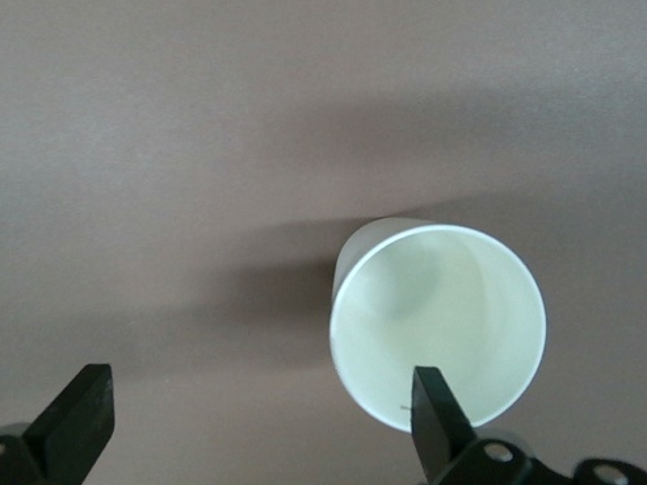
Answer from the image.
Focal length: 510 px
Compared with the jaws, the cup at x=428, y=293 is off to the right.
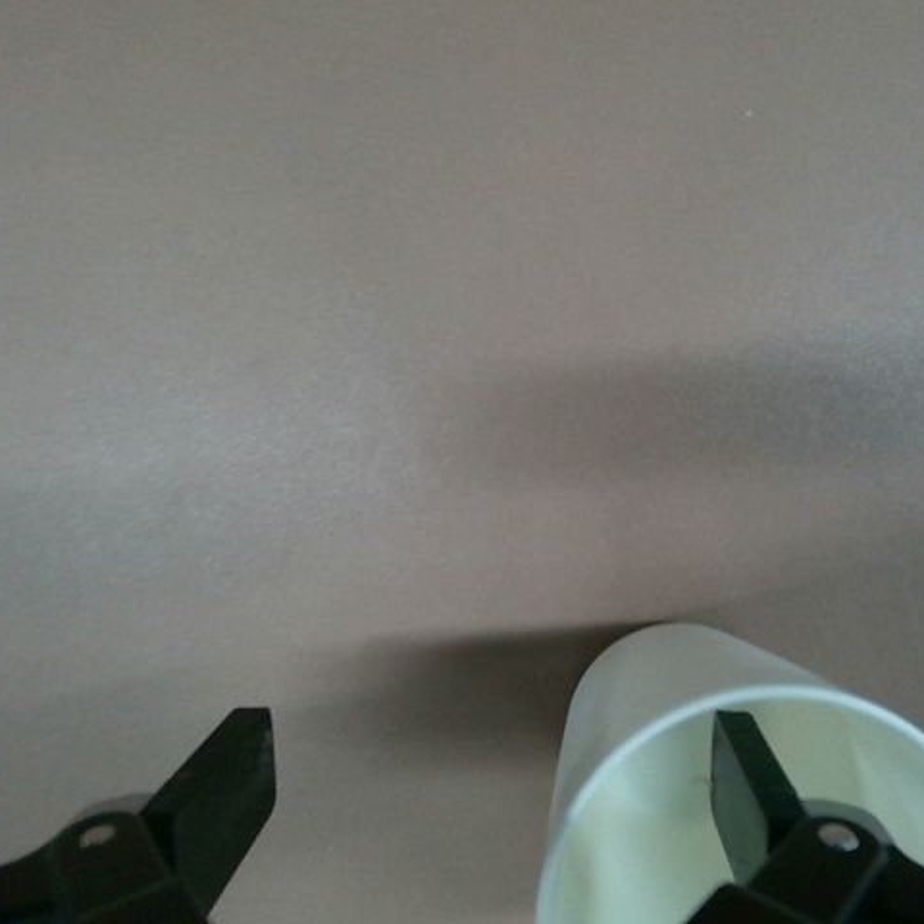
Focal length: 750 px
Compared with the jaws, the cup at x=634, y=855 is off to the right.
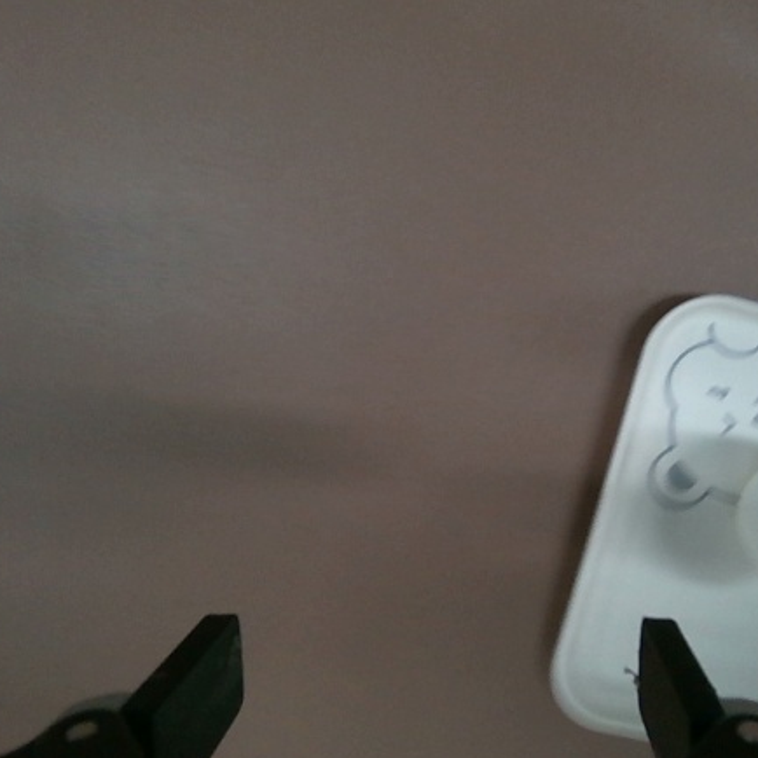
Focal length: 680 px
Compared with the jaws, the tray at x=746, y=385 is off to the right.
